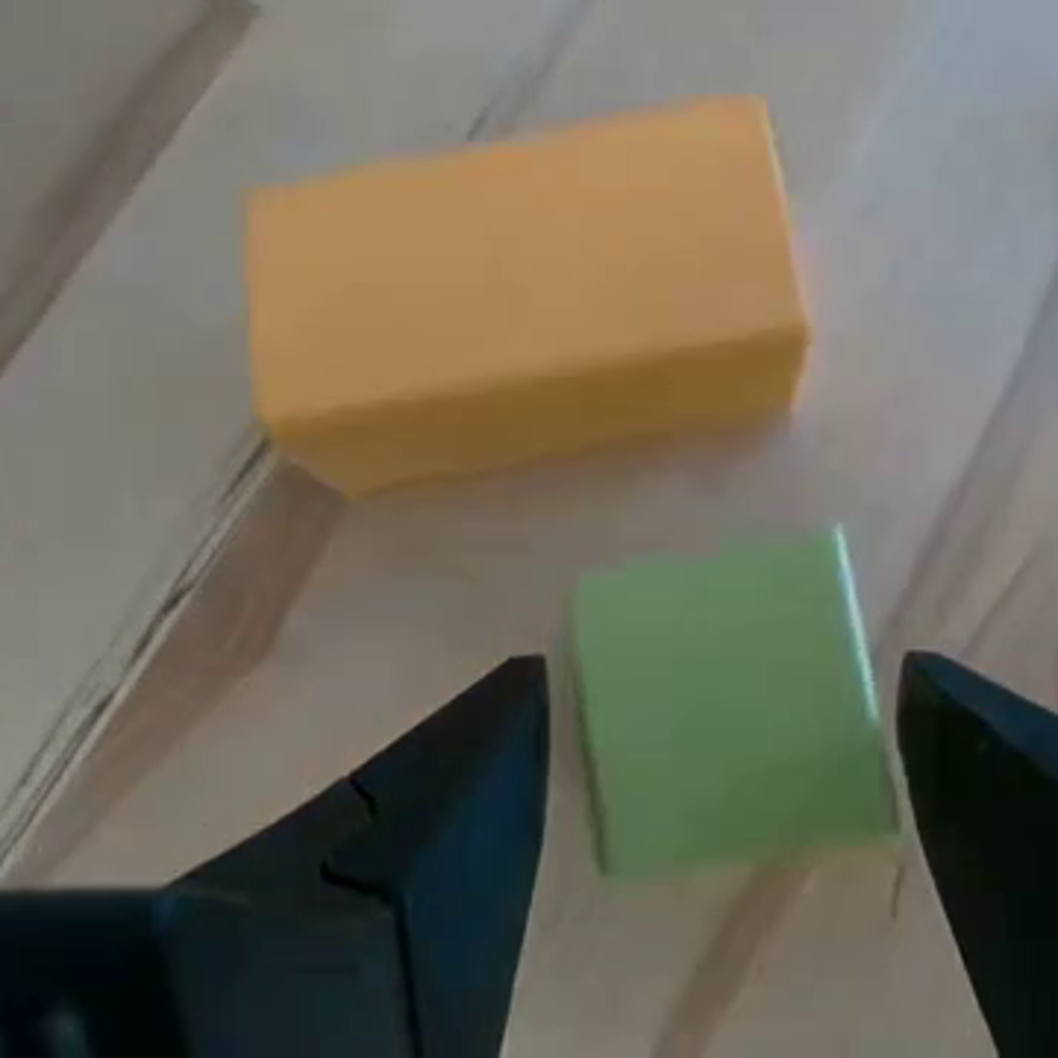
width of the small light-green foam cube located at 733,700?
Approx. 3.0 cm.
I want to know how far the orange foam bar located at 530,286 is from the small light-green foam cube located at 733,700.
Approx. 4.9 cm.
